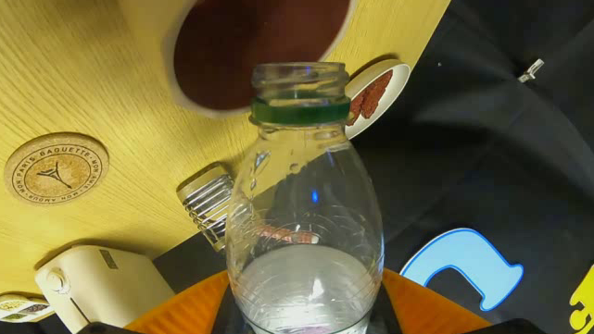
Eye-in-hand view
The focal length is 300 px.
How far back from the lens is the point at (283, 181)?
9.3 centimeters
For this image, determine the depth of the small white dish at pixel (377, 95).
54.8 centimeters
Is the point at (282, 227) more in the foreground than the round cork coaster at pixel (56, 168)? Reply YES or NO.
YES
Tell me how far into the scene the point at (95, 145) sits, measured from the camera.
23.5 centimeters
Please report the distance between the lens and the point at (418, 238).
63.1 centimeters
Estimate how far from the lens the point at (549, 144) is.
73.7 centimeters
